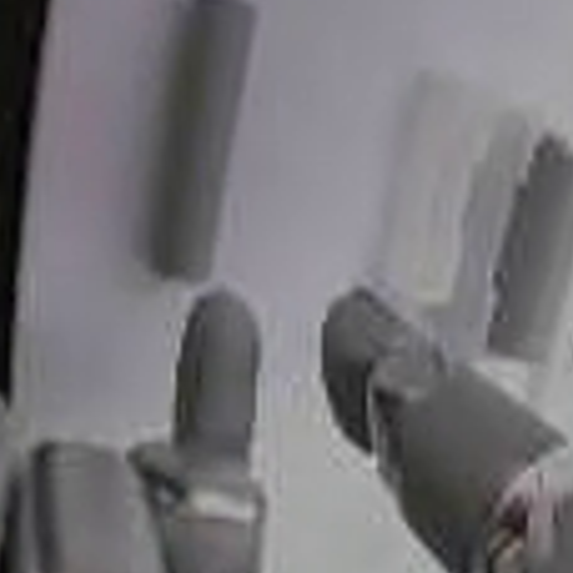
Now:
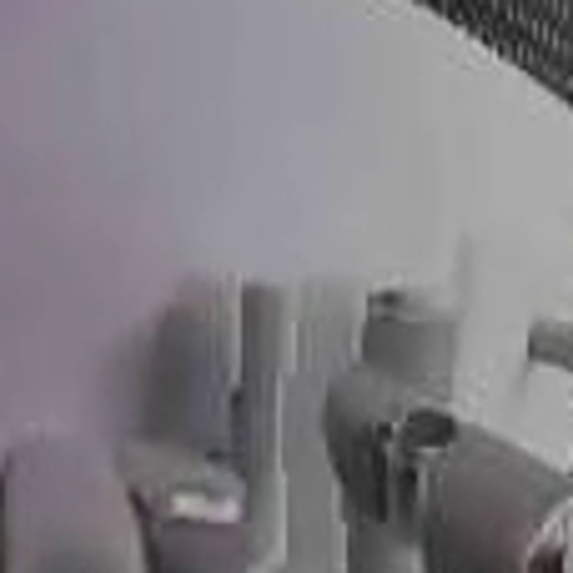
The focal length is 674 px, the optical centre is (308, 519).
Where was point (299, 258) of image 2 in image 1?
[491, 89]
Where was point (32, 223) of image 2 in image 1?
out of view
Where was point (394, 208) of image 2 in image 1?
[556, 87]
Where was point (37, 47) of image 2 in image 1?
out of view
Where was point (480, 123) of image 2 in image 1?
out of view
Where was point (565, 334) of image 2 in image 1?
out of view
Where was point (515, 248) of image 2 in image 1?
out of view
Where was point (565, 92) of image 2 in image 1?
out of view
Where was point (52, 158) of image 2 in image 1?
out of view
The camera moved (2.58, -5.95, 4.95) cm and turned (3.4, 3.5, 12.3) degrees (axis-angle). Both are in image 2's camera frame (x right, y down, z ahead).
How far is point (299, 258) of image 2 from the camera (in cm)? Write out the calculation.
In image 1: (491, 89)
Lens distortion: too large to triangulate
Depth ~ 16.0 cm
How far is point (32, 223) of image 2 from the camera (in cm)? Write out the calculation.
In image 1: out of view, so can't triangulate
Depth ~ 10.9 cm
